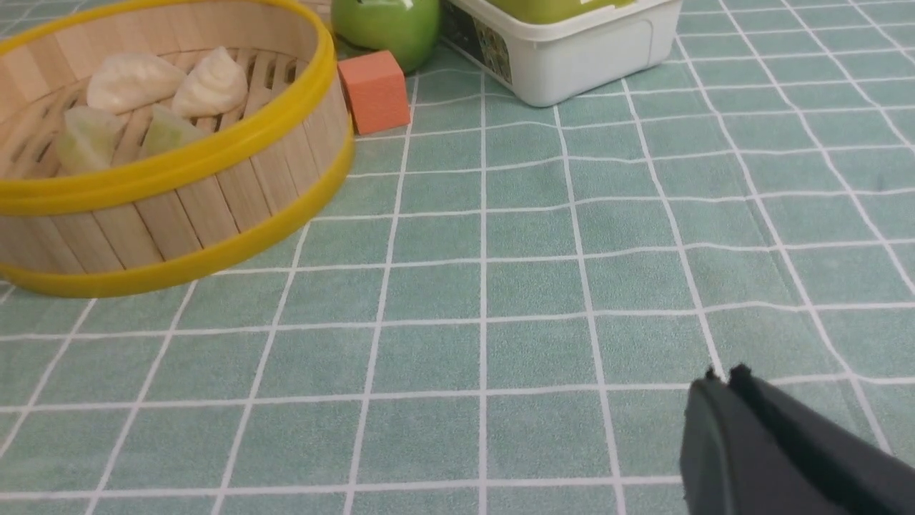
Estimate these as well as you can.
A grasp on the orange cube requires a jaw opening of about 36 mm.
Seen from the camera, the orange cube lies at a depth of 399 mm.
